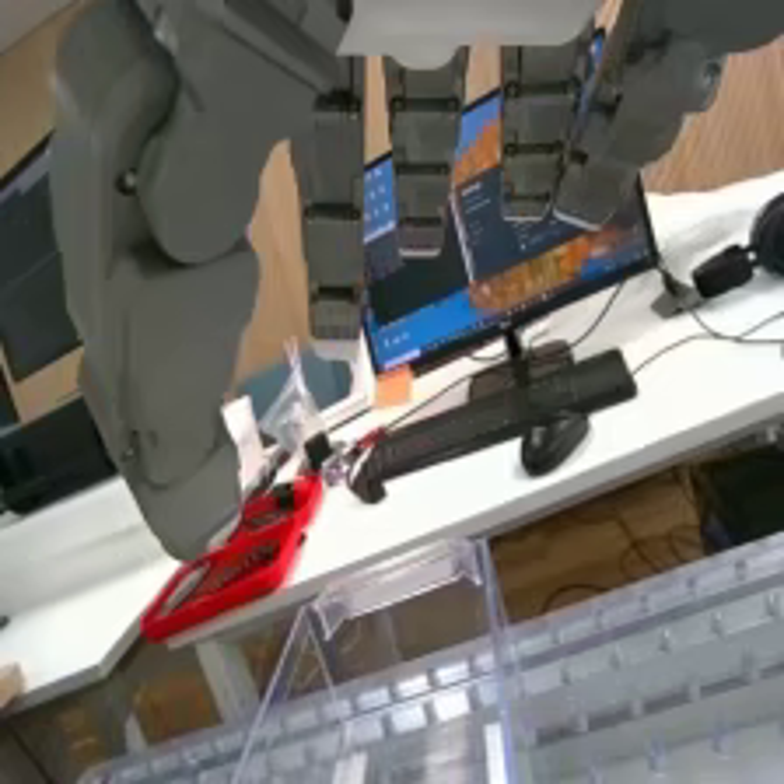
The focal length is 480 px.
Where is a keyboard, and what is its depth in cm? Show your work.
Location: (600, 383)
Endpoints: (356, 478), (625, 368)
Span in pixels = sqrt((625 - 356)**2 + (478 - 368)**2) = 291 px
Physical span ~ 44.0 cm
Distance from the camera = focal length * physical span / span in pixels = 480 * 44.0 / 291 = 72.6 cm
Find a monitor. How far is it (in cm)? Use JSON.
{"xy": [491, 274], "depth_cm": 90.8}
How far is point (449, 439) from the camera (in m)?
0.776
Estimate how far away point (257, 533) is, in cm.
74.3
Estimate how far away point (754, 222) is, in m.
0.858
